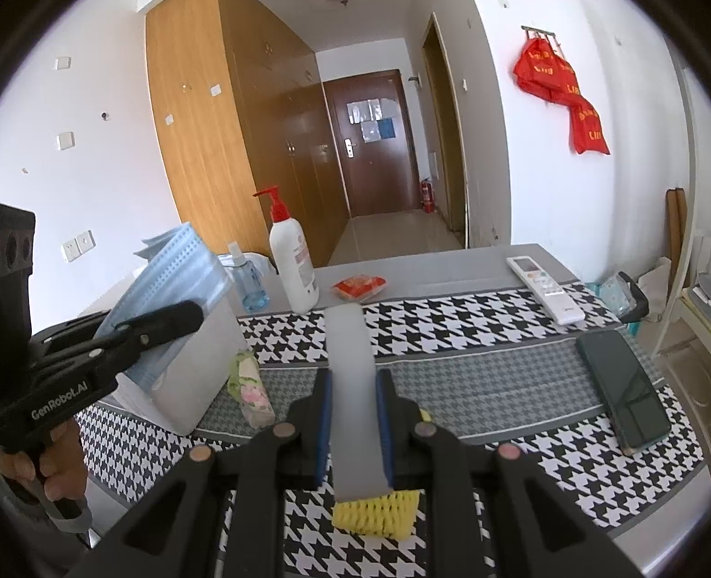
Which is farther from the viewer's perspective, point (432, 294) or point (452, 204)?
point (452, 204)

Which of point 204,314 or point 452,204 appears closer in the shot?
point 204,314

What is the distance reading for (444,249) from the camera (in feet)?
7.848

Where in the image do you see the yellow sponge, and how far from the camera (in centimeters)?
(376, 514), 13.4 centimeters

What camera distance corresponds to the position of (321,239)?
244.6 centimetres

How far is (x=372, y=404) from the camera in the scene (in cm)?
10.7

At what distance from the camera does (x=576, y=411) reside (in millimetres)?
183

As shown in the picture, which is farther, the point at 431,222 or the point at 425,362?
the point at 431,222

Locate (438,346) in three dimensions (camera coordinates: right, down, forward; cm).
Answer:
(9.7, 6.6, 31.2)

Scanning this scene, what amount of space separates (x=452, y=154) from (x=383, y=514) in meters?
2.790

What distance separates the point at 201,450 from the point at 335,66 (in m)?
4.126

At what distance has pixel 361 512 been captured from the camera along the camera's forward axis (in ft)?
0.450

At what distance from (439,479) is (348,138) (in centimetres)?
390.2

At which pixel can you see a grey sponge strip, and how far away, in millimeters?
(351,359), 127 millimeters

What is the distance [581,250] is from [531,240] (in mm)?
362

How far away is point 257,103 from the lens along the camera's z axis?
134.1 centimetres

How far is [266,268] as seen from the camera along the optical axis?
147.6 cm

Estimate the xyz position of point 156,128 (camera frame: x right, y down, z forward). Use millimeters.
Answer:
(-1200, -1003, 1160)

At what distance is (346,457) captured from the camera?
92 mm
